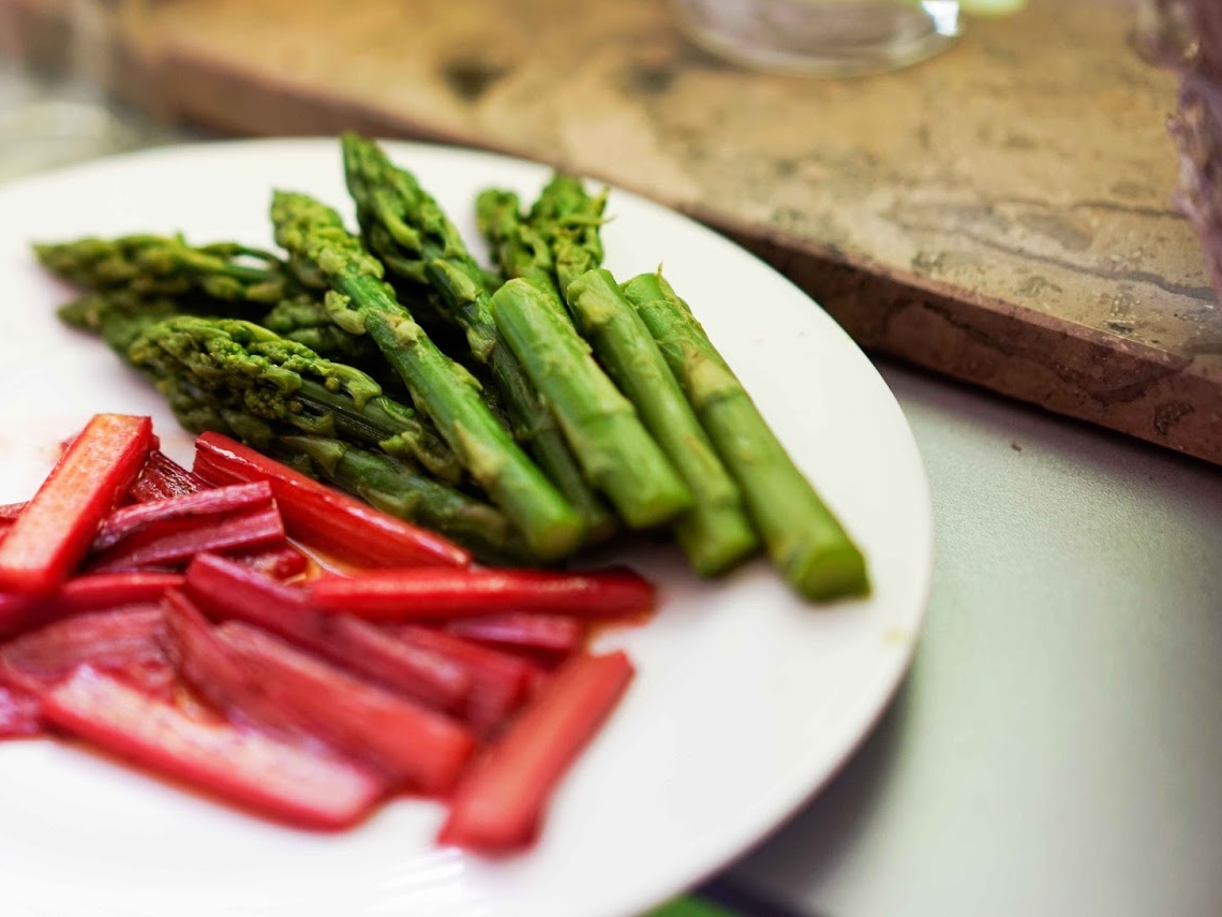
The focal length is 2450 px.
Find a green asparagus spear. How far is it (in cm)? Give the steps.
Position in the image: (461, 306)
Edge pixels: (347, 134), (609, 533)
Size in the image = √((609 - 347)² + (533 - 134)²) = 477 px
Real size ≈ 8.6 cm
Depth = focal length × real size / size in the image = 2450 × 8.6 / 477 = 44.2 cm
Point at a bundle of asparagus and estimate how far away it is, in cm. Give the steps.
Position in the image: (483, 425)
Edge pixels: (44, 246), (861, 556)
Size in the image = √((861 - 44)² + (556 - 246)²) = 874 px
Real size ≈ 15.0 cm
Depth = focal length × real size / size in the image = 2450 × 15.0 / 874 = 42.0 cm
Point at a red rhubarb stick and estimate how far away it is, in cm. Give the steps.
Position in the image: (483, 593)
Edge pixels: (312, 593), (655, 593)
Size in the image = 655 - 312 = 343 px
Real size ≈ 5.4 cm
Depth = focal length × real size / size in the image = 2450 × 5.4 / 343 = 38.6 cm
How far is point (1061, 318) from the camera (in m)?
0.446
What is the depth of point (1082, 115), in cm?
50.9
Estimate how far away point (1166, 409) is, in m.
0.440
